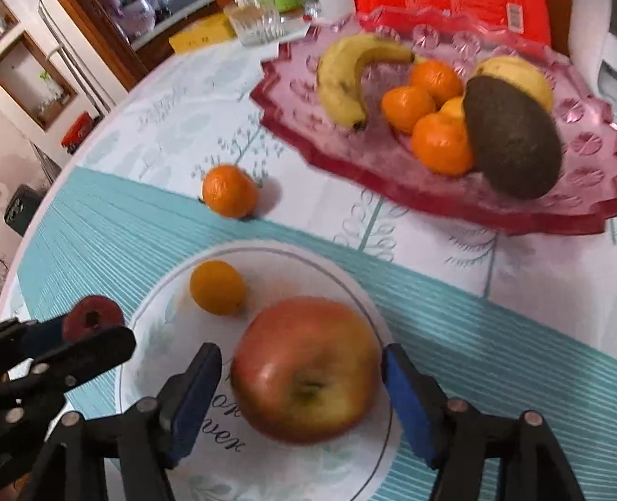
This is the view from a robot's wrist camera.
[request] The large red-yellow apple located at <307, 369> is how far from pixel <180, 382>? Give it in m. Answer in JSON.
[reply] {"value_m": 0.045}
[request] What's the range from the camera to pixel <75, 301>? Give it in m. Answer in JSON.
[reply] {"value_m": 0.220}
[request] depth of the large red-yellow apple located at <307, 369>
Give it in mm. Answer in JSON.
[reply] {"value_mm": 91}
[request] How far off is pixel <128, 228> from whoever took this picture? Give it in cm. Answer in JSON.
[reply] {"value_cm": 23.9}
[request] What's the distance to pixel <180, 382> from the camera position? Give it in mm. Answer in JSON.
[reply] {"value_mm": 83}
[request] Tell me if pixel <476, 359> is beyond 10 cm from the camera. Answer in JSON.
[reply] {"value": true}
